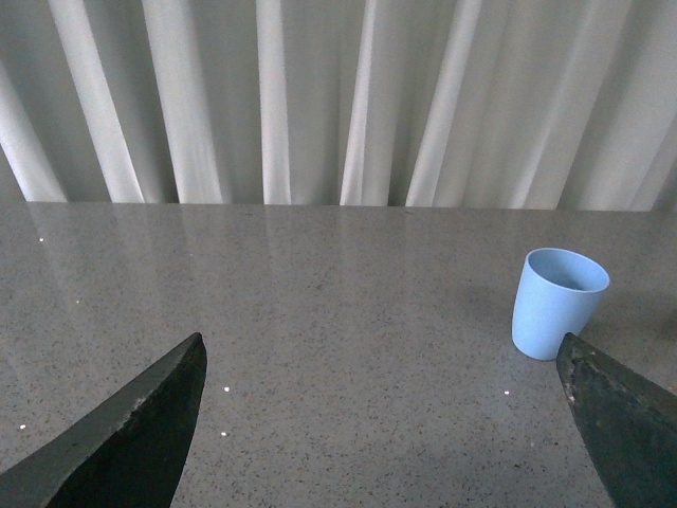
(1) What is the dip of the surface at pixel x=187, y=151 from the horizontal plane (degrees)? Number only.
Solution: 83
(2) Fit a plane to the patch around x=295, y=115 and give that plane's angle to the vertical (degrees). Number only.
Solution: 5
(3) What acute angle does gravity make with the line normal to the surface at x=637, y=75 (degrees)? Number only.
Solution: 82
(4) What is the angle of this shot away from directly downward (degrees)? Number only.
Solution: 59
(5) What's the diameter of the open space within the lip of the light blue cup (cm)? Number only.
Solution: 7.0
